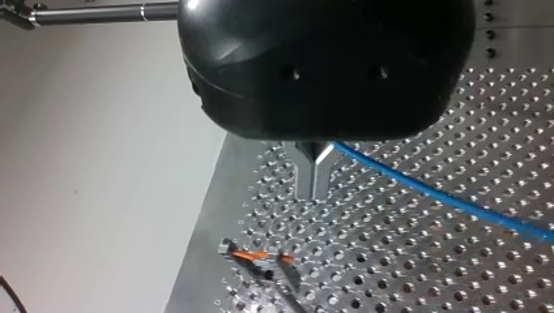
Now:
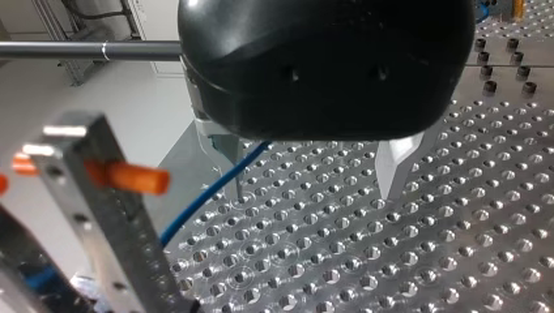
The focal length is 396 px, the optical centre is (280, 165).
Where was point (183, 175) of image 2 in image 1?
[243, 148]
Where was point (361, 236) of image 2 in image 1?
[362, 187]
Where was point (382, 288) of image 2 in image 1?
[373, 220]
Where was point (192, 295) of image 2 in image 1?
[266, 230]
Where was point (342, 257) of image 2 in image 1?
[351, 202]
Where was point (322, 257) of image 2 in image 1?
[338, 202]
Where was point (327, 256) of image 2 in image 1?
[341, 201]
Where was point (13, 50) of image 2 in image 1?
[64, 18]
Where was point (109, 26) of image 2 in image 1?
out of view
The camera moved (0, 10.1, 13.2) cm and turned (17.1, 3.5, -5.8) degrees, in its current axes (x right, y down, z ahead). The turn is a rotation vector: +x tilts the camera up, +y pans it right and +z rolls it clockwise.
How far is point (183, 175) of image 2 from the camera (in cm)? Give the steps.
Match in image 1: (243, 148)
Lens distortion: small
Without the rotation = (243, 148) rotated by (-17.1, -3.5, 5.8) degrees = (213, 263)
Parallax in y = 263 - 175 = 88 px
Pixels from centre = 263 - 165 = 98 px
Depth = (focal length * move down - pixels from centre * move ahead) / parallax = (396 * 10.1 - 98 * 13.2) / 88 = (3999.6 - 1293.6) / 88 = 2706 / 88 = 30.8 cm
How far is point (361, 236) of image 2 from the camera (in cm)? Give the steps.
Match in image 1: (362, 187)
Lens distortion: small
Without the rotation = (362, 187) rotated by (-17.1, -3.5, 5.8) degrees = (333, 318)
Parallax in y = 318 - 236 = 82 px
Pixels from centre = 318 - 165 = 153 px
Depth = (focal length * move down - pixels from centre * move ahead) / parallax = (396 * 10.1 - 153 * 13.2) / 82 = (3999.6 - 2019.6) / 82 = 1980 / 82 = 24.1 cm
